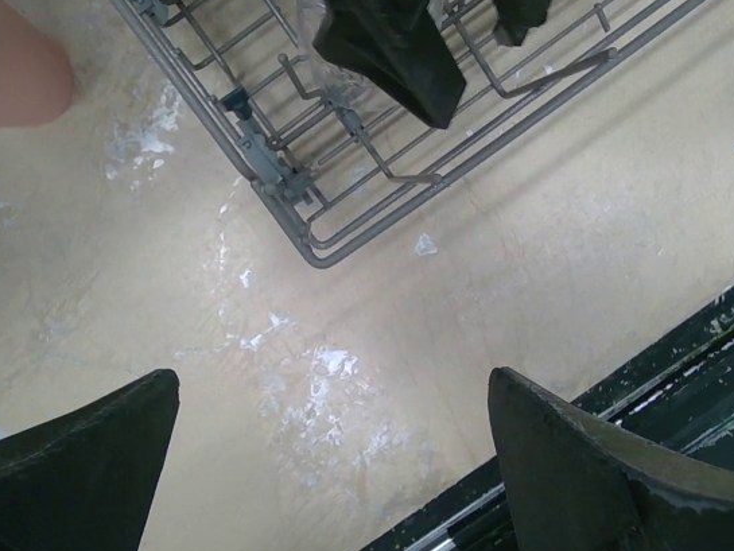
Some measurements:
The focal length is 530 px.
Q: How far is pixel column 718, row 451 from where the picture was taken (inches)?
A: about 17.5 in
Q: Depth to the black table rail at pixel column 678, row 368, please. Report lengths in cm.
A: about 43.4 cm
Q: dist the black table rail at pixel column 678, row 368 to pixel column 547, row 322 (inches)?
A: about 4.9 in
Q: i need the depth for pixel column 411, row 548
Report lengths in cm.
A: about 43.8 cm
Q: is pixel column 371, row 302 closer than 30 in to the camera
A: yes
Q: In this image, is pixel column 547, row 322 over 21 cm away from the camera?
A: yes
